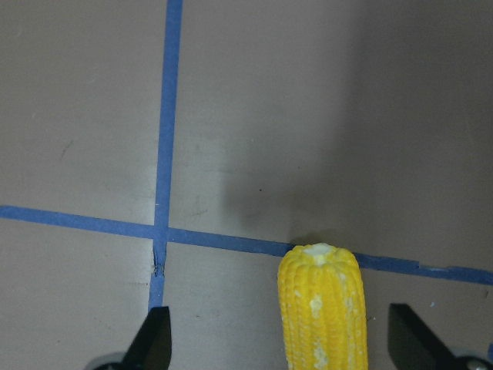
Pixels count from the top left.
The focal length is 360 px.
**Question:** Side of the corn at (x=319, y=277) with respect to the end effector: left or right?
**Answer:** Right for the corn at (x=319, y=277).

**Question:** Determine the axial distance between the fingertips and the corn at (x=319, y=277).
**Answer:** Looks like 0.036 m.

